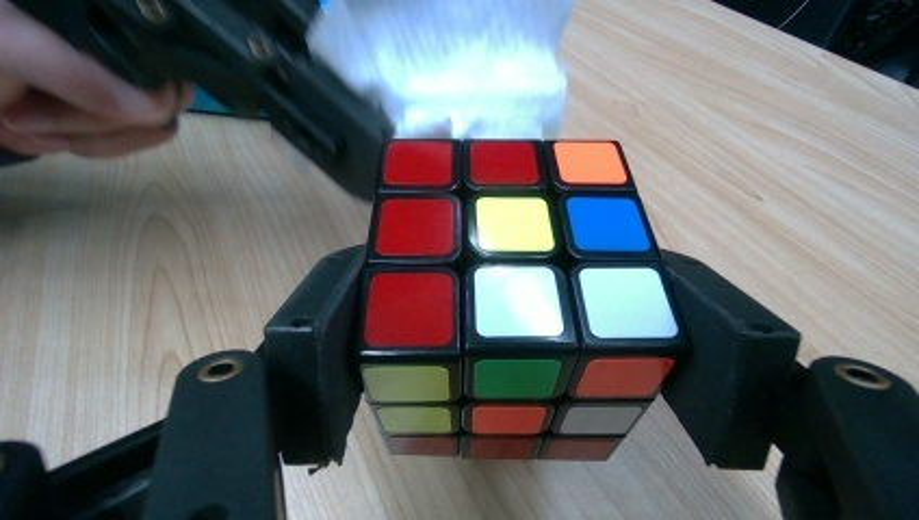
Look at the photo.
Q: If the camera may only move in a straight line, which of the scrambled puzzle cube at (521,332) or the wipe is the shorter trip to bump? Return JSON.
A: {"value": "the scrambled puzzle cube"}
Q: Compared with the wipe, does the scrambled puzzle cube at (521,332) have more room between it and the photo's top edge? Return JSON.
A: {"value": "yes"}
